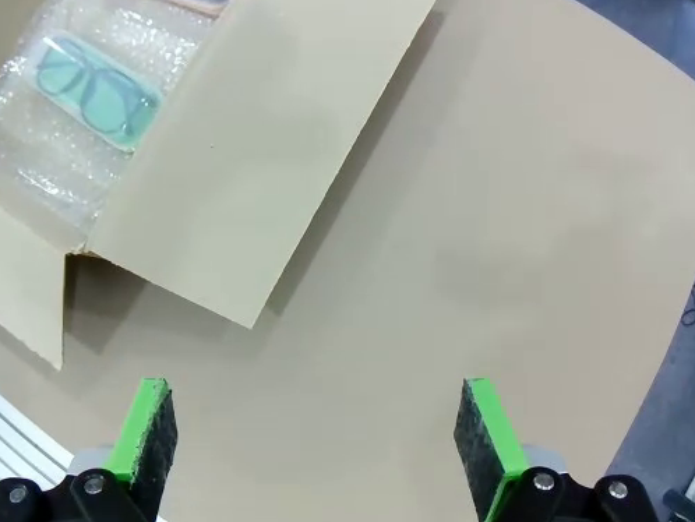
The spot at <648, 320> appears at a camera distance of 0.38 m.
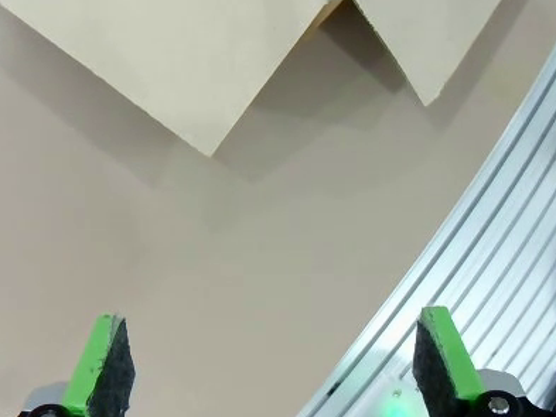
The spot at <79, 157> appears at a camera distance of 0.37 m.
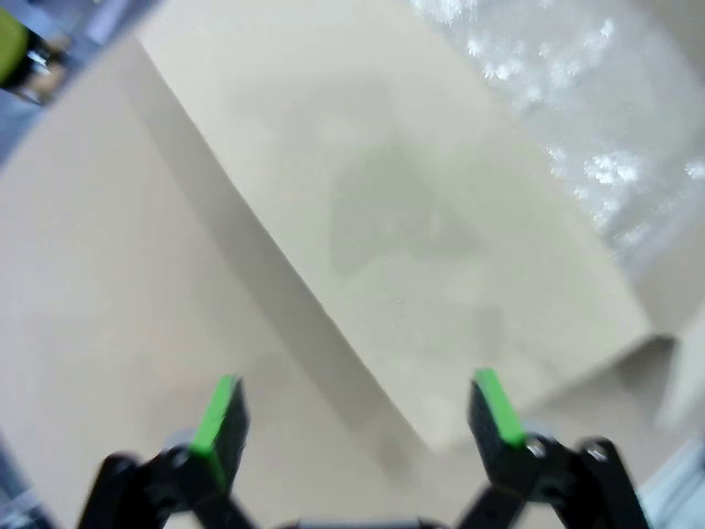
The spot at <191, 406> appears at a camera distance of 0.26 m.
